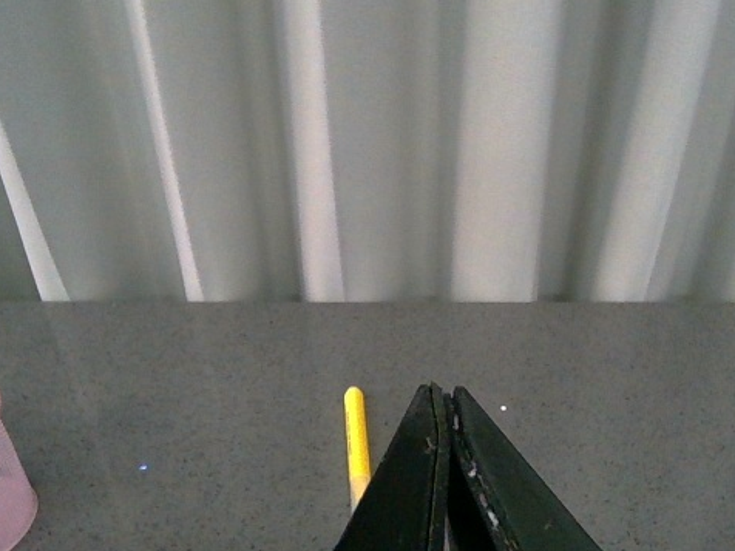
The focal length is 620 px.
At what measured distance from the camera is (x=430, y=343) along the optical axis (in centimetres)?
60.3

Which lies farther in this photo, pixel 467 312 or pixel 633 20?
pixel 467 312

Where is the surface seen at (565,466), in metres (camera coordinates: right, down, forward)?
(0.150, 0.144, 0.462)

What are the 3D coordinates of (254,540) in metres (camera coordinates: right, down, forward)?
(-0.076, 0.178, 0.414)

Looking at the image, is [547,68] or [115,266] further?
[115,266]

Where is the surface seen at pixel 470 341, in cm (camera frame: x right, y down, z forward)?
(10.1, 6.5, 60.4)

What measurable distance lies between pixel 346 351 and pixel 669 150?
1.171ft

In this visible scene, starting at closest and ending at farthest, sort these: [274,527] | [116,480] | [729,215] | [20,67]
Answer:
[274,527] < [116,480] < [20,67] < [729,215]

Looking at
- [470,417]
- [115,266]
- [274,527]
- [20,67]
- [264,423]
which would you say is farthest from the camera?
[115,266]

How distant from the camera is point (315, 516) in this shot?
1.408 ft

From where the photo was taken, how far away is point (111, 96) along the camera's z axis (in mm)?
616

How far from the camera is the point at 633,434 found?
488 millimetres

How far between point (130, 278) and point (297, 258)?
0.20m

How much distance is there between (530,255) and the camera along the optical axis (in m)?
0.64

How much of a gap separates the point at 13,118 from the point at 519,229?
0.49 m

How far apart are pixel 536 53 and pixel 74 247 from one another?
508 millimetres

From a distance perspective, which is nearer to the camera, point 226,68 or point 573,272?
point 226,68

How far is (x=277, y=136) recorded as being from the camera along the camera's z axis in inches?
24.54

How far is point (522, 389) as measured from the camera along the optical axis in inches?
21.22

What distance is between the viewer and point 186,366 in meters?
0.58

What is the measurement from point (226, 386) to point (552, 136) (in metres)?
0.38

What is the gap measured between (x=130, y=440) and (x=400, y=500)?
480mm

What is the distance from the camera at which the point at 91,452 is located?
1.599 ft
